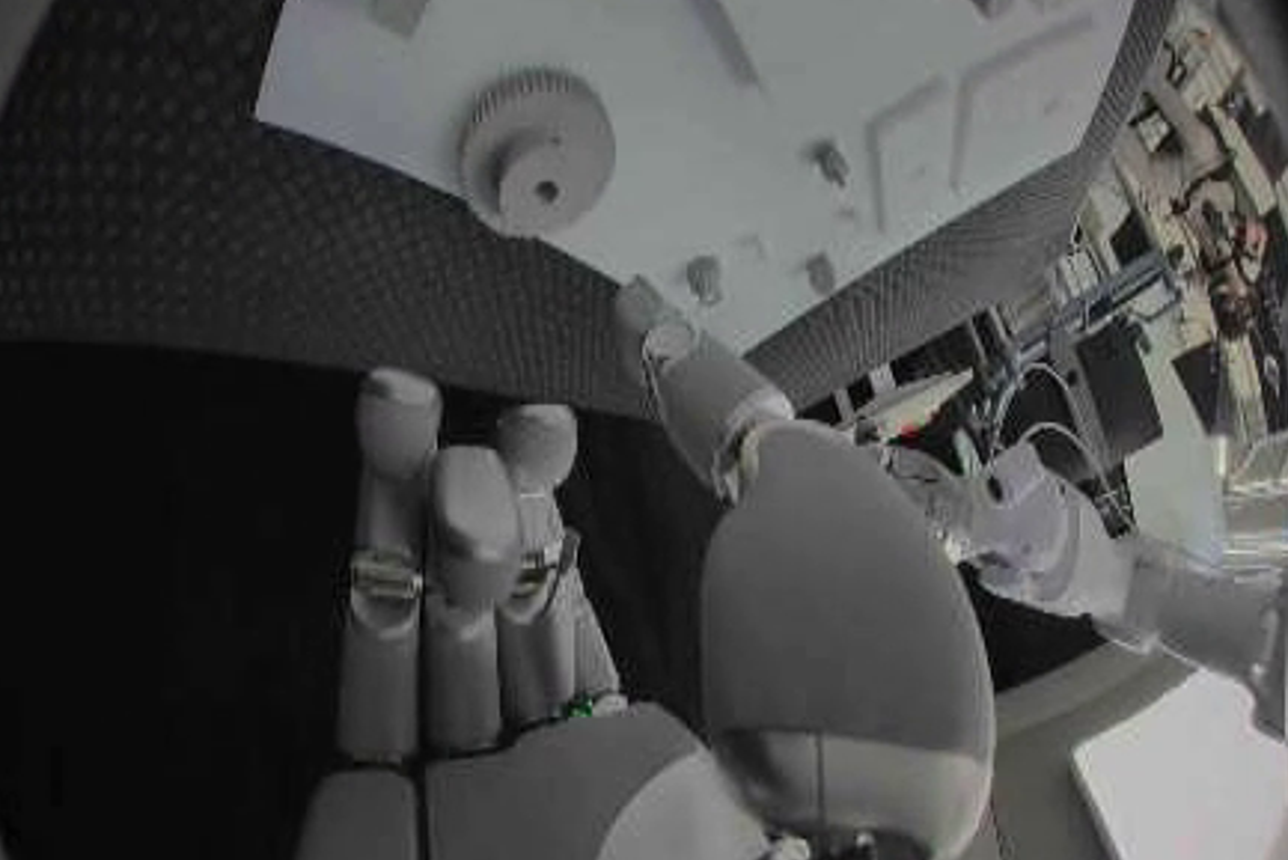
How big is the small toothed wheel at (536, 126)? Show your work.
True size ≈ 5.1 cm
Edge pixels: (536, 69), (536, 233)
Size in the image = 233 − 69 = 164 px
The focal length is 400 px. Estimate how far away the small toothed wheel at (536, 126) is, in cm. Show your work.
Depth = focal length × true size / size in the image = 400 × 5.1 / 164 = 12.4 cm
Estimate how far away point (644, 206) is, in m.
0.181
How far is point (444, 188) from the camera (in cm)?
13.4
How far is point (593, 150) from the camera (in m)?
0.129
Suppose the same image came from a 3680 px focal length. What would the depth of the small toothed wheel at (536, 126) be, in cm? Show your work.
Depth = focal length × true size / size in the image = 3680 × 5.1 / 164 = 114.4 cm
